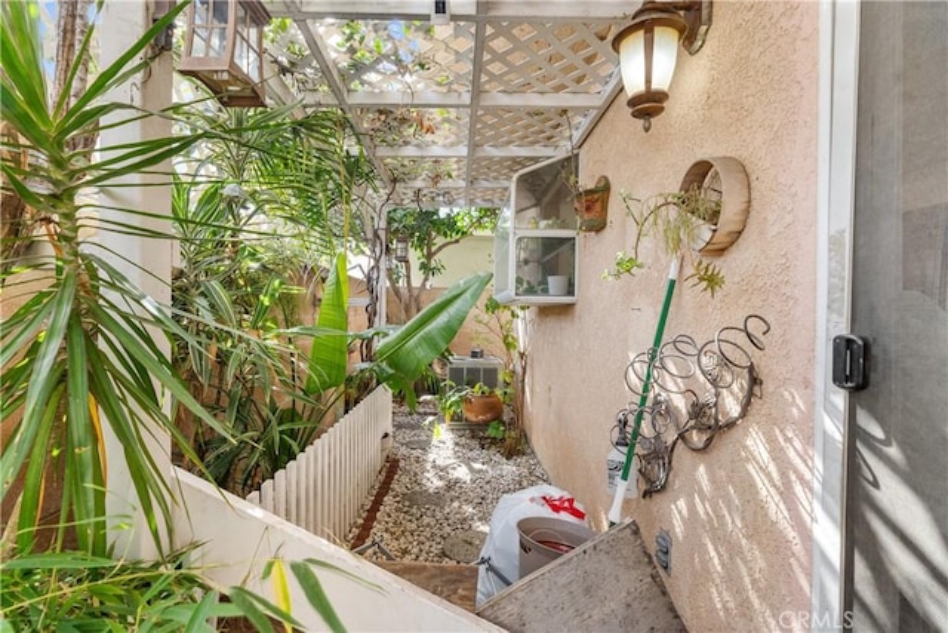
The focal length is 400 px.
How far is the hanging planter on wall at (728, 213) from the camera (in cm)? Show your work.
Edges: (715, 156), (715, 256)
Real size ≈ 29.8 cm
Apparent size = 256 - 156 = 100 px
Depth = focal length · real size / apparent size = 400 · 29.8 / 100 = 119.2 cm
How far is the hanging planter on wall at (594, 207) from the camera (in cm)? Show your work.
Edges: (601, 175), (595, 232)
Real size ≈ 35.1 cm
Apparent size = √((601 - 595)² + (232 - 175)²) = 57 px
Depth = focal length · real size / apparent size = 400 · 35.1 / 57 = 246.3 cm
